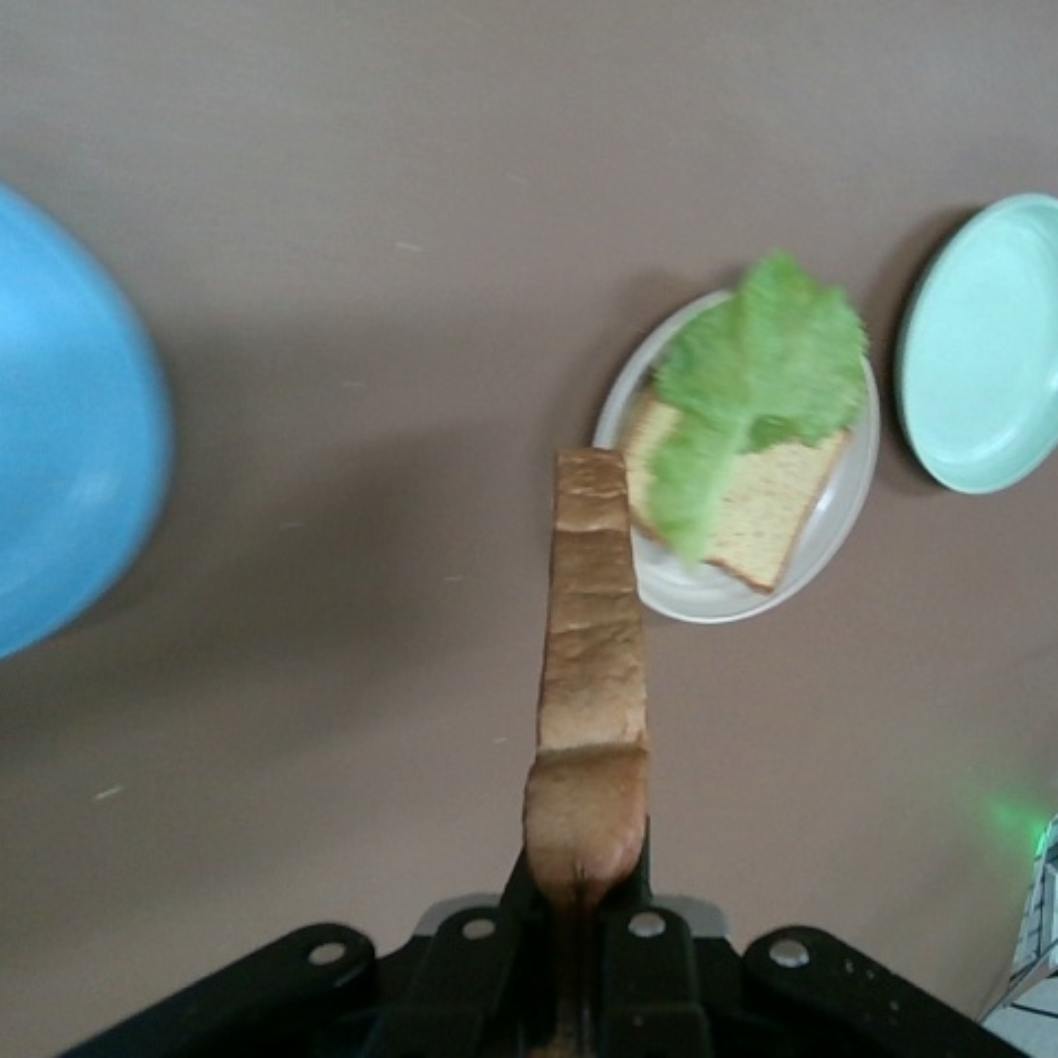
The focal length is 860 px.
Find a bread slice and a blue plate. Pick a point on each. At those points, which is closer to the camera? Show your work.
Bread slice: pixel (776, 483), depth ≈ 52.2 cm
Blue plate: pixel (1001, 336), depth ≈ 60.4 cm
Comparison: 52.2 < 60.4
Answer: bread slice
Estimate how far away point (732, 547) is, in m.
0.52
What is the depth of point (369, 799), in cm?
47.0
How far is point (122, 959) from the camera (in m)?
0.43
